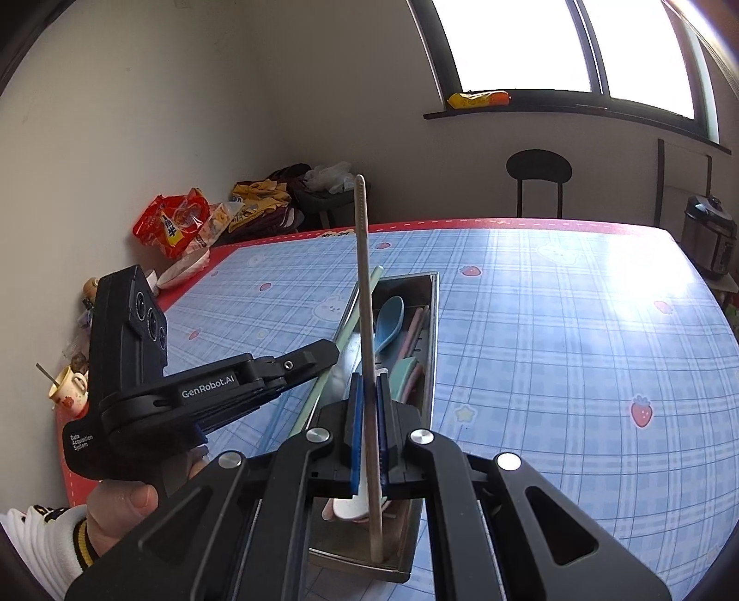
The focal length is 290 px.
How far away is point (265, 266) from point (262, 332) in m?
0.243

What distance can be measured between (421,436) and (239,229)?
3.314 feet

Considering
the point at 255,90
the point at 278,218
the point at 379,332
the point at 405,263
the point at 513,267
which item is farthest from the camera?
the point at 255,90

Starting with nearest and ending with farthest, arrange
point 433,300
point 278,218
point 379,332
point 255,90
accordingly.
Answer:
1. point 433,300
2. point 379,332
3. point 278,218
4. point 255,90

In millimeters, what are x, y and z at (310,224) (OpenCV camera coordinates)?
(-241, -346, 1140)

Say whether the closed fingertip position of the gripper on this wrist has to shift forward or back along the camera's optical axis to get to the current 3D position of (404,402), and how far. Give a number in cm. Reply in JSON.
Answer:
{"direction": "forward", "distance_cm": 8.0}

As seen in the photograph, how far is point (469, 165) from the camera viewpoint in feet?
3.328

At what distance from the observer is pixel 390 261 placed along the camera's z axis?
1.444ft

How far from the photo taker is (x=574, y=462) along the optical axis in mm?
140

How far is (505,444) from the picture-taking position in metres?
0.175

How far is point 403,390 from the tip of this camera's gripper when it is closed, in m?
0.094

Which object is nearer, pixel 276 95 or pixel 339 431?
pixel 339 431

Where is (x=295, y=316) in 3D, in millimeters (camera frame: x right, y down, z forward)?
(-102, 13, 393)

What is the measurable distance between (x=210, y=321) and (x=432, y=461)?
499 millimetres

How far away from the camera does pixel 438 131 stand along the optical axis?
97.8 centimetres

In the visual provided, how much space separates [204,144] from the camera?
902mm

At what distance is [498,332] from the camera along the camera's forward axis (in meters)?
0.264

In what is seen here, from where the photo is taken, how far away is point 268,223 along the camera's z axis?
937mm

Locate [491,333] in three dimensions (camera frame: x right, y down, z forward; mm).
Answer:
(124, 26, 267)

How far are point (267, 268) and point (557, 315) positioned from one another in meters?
0.526

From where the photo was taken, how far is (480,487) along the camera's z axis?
6.4 cm

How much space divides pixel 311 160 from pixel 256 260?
0.907 metres

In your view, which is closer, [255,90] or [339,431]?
[339,431]

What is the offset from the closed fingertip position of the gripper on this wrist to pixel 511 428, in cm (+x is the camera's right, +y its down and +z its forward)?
(10.9, 5.6, 5.4)

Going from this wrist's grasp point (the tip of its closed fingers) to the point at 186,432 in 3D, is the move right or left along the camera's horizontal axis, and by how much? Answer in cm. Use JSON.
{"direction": "left", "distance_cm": 8.6}

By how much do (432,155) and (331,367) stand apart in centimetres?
114.0
